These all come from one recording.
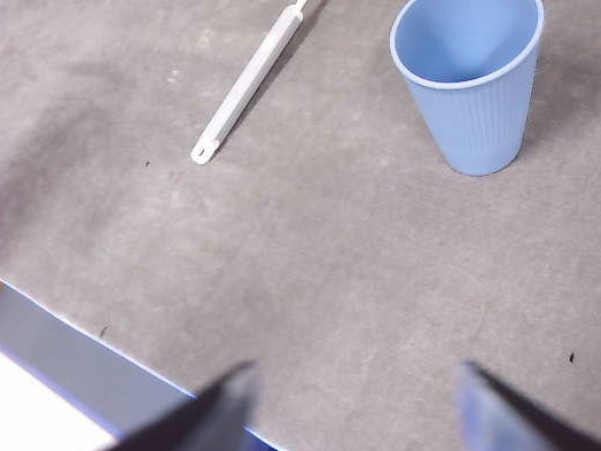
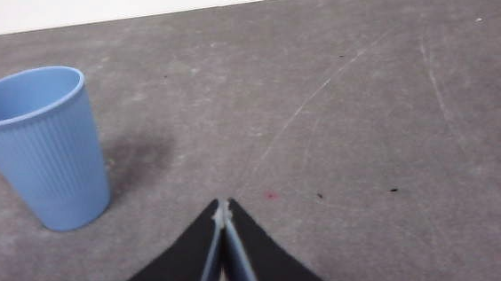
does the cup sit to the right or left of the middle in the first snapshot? right
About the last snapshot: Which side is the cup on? left
